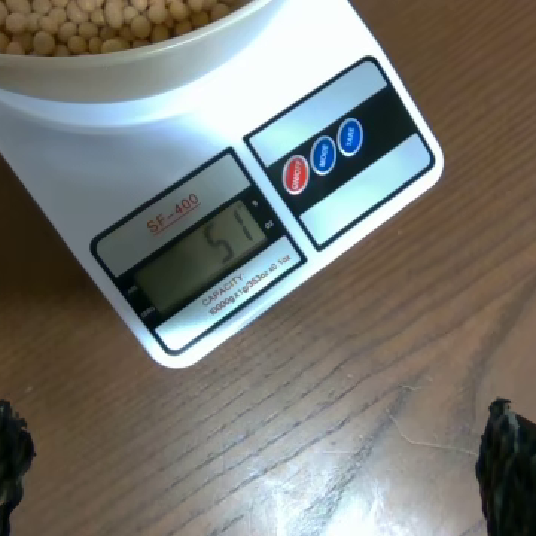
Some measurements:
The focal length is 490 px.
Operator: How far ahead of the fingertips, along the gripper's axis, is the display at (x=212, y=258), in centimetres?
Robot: 10.4 cm more.
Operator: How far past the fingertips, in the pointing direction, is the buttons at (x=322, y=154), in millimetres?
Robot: Approx. 133 mm.
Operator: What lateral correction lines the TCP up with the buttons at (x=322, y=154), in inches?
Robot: It's 1.1 in to the right.
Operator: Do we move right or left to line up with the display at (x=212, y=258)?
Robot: Left, as far as I can tell.
